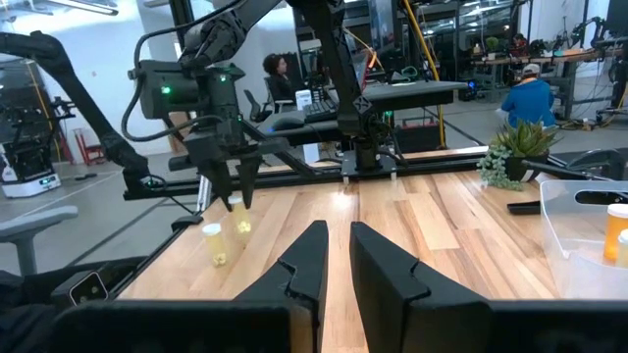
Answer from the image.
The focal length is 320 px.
Q1. From this vantage point, how far off is point (453, 241)?
[a] 44.6 cm
[b] 11.0 cm
[c] 22.2 cm
A1. a

Q2. Which one is deeper in the image, point (243, 253) or point (584, 264)?
[a] point (584, 264)
[b] point (243, 253)
A2. b

Q3. camera to point (392, 314) distance pls
[a] 6.7 cm
[b] 3.2 cm
A3. a

Q4. is point (250, 21) closer than 70 cm to the camera
[a] Yes
[b] No
A4. a

Q5. please estimate depth for point (216, 240)
[a] 21.6 cm
[b] 100.6 cm
[c] 217.0 cm
[d] 46.6 cm
A5. d

Q6. please estimate depth for point (335, 238)
[a] 24.9 cm
[b] 100.8 cm
[c] 203.0 cm
[d] 50.1 cm
A6. d

Q7. Straight-line distance, point (216, 240) to point (584, 264)?
[a] 42.1 cm
[b] 17.0 cm
[c] 66.3 cm
[d] 26.8 cm
A7. a

